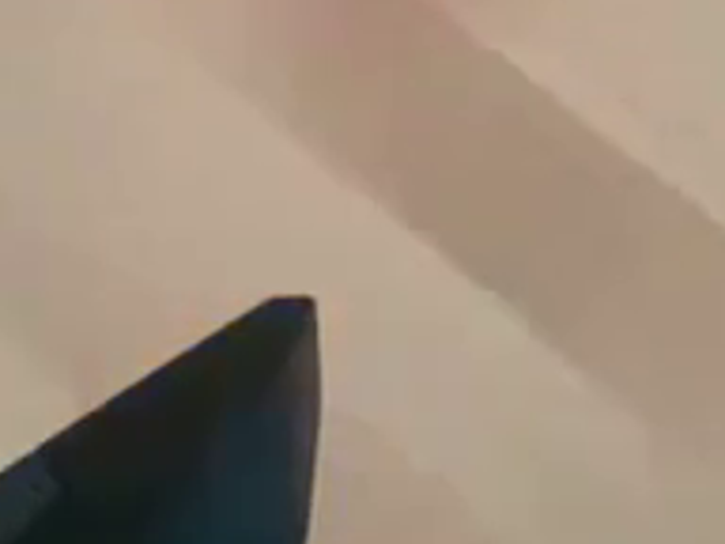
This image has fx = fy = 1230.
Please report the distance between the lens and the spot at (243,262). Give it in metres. Its depth is about 0.302 m.
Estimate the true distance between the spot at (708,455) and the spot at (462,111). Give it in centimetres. That's roughly 9.5 cm.
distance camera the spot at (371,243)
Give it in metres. 0.291 m or so.
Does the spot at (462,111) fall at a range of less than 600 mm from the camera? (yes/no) Yes.
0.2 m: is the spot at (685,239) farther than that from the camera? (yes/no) Yes.
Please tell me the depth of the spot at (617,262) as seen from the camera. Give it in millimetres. Depth: 270 mm.
